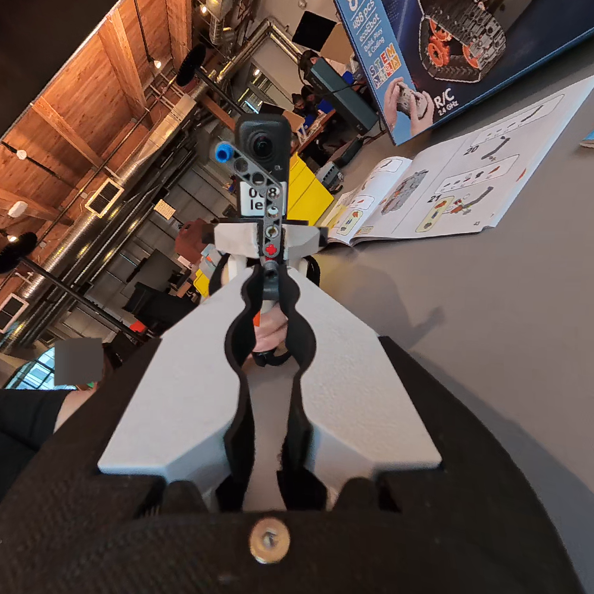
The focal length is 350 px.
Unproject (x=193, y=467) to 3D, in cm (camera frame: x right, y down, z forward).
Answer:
(-2.0, 3.2, 6.4)

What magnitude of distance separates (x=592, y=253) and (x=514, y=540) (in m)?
0.141

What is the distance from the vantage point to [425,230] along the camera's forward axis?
0.892 ft

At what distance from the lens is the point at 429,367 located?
0.591 feet

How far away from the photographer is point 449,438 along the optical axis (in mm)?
70

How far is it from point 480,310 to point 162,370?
0.156 m

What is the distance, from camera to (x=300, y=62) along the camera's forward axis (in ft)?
10.400

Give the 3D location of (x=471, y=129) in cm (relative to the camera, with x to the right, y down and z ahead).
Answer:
(16.1, -15.7, 33.6)

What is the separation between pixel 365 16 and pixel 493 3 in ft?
0.474

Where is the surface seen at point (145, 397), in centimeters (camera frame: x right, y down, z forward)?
(-3.4, 2.2, 7.5)

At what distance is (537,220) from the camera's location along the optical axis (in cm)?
19.0

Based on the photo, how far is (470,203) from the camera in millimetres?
248

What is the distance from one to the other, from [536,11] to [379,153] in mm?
329

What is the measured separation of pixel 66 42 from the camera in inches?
94.50

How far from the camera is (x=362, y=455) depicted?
0.216 ft

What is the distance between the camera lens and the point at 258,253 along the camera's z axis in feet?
0.506

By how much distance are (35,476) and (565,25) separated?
35.0cm
